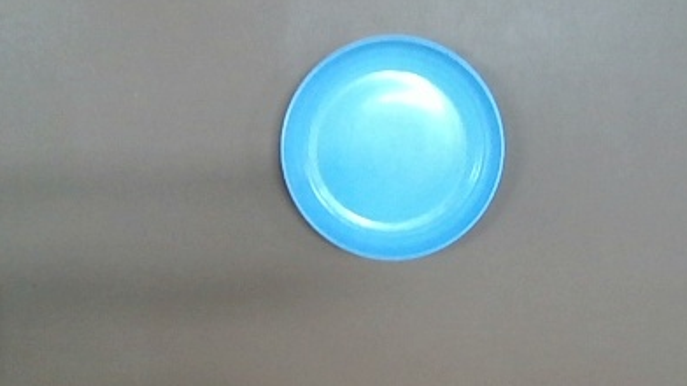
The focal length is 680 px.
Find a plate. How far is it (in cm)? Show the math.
Position in the image: (393, 128)
Opposite edges: (392, 35), (392, 258)
Size in pixels = 258 - 35 = 223 px
Physical size ≈ 19.7 cm
Distance = focal length · physical size / size in pixels = 680 · 19.7 / 223 = 60.1 cm
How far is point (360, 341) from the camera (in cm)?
65.4
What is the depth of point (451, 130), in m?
0.603
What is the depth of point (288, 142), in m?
0.599
